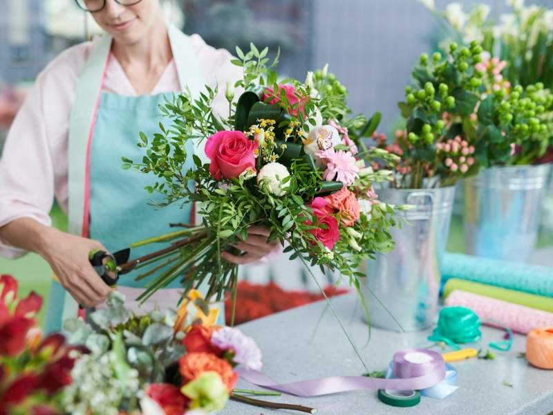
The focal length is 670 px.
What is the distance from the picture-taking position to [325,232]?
1073 mm

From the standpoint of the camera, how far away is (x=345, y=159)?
1.12 meters

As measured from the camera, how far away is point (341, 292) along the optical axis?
3109 millimetres

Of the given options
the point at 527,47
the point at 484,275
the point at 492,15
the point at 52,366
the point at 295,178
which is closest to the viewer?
the point at 52,366

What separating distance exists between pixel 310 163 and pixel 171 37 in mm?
644

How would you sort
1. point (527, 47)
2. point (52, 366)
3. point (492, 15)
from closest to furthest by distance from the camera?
point (52, 366) → point (527, 47) → point (492, 15)

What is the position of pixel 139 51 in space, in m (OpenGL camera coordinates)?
(-0.32, 0.36, -1.56)

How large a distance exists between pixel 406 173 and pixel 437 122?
14 centimetres

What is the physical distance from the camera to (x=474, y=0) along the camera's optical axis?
20.5ft

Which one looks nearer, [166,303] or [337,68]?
[166,303]

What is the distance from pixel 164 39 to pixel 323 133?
0.64 meters

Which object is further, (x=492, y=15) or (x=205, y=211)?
(x=492, y=15)

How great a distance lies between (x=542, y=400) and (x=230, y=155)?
70 centimetres

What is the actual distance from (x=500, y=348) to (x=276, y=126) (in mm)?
695

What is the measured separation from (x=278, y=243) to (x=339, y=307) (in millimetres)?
447

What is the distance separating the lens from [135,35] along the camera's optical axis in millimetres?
1428

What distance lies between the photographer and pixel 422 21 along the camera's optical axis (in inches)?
277

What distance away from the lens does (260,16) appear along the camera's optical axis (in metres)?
6.59

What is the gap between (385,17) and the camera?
7.19 m

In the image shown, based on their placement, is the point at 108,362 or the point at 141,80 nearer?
the point at 108,362

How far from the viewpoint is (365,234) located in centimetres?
120

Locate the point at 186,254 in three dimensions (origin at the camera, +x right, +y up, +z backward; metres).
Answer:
(-0.16, -0.09, -1.22)

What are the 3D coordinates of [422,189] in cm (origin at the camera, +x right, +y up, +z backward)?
(32, 4, -146)
